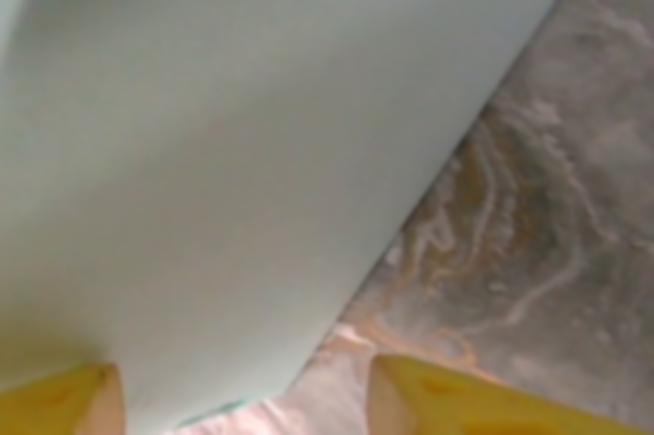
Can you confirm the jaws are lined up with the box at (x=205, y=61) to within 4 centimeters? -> No.
